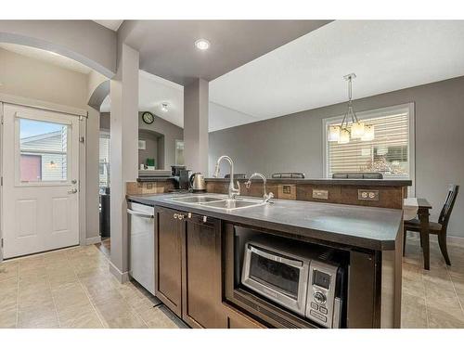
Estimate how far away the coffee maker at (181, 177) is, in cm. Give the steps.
Endpoints: (181, 165), (181, 189)
Real size ≈ 30.8 cm
Size in the image = 189 − 165 = 24 px
Focal length ≈ 220 px
Distance from the camera = focal length × real size / size in the image = 220 × 30.8 / 24 = 282.3 cm
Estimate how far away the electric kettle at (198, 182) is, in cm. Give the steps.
Endpoints: (197, 172), (197, 192)
Real size ≈ 23.2 cm
Size in the image = 192 − 172 = 20 px
Distance from the camera = focal length × real size / size in the image = 220 × 23.2 / 20 = 255.2 cm
